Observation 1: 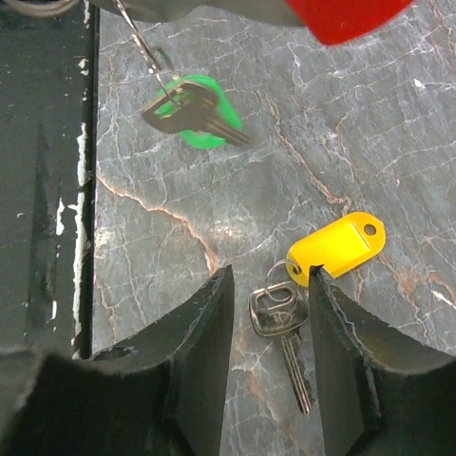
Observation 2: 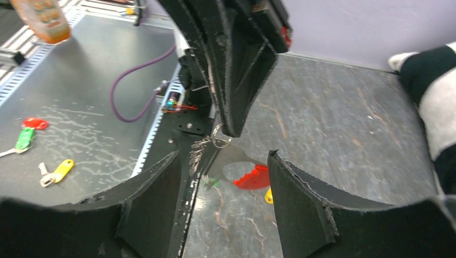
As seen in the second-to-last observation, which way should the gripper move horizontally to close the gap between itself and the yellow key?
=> right
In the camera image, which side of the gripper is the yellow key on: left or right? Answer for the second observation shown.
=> left
